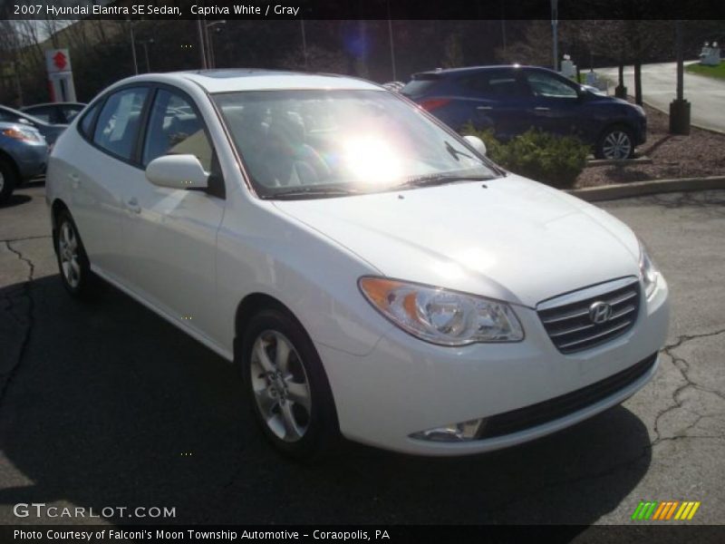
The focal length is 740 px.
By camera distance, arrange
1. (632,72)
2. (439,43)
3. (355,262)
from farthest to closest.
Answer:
(439,43)
(632,72)
(355,262)

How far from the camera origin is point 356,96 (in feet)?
14.3

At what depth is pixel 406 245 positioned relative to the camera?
297 cm

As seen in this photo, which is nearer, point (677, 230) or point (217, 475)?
point (217, 475)

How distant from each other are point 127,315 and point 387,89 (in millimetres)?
2388

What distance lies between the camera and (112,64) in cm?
6988

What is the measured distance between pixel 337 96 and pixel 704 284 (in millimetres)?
3152

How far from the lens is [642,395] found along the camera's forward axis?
375 centimetres

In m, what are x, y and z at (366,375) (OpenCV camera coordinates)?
(0.02, 0.38, 2.72)

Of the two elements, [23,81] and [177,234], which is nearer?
[177,234]

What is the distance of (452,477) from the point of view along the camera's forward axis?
10.1 ft

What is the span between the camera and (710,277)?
564cm

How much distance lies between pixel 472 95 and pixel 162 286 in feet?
27.2

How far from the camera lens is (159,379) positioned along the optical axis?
4129 mm

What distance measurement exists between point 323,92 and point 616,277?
6.67ft

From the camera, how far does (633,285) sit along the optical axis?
309 cm

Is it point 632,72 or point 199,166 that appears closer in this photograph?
point 199,166

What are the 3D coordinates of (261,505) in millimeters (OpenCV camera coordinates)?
(-399, 921, 2912)

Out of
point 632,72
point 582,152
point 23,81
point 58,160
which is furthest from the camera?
point 23,81

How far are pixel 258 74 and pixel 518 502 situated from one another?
287 cm

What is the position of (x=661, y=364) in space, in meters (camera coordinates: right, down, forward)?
(1.66, 0.52, 4.10)

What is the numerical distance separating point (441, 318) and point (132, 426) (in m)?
1.75

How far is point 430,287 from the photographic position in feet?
9.02
